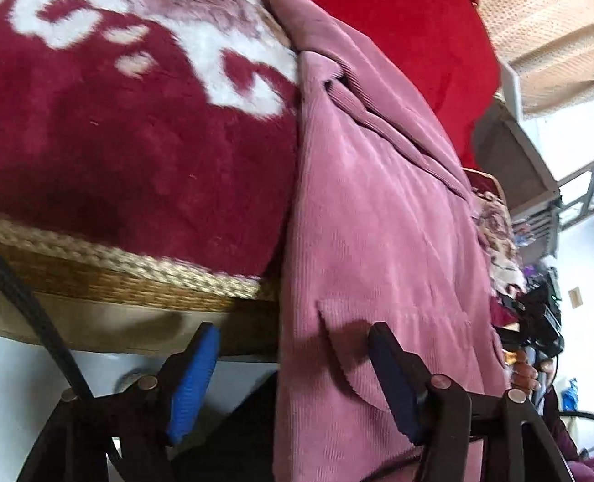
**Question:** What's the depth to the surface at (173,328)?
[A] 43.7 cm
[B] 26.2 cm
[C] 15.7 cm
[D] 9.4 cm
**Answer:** [D]

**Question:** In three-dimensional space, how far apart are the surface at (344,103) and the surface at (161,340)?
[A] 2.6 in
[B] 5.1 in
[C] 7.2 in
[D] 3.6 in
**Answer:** [C]

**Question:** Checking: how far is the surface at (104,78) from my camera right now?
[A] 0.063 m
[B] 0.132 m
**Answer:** [A]

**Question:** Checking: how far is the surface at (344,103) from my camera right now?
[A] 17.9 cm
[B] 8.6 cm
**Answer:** [A]

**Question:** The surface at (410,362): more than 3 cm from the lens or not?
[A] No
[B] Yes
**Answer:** [B]

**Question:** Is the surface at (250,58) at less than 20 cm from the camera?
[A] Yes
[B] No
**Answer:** [A]

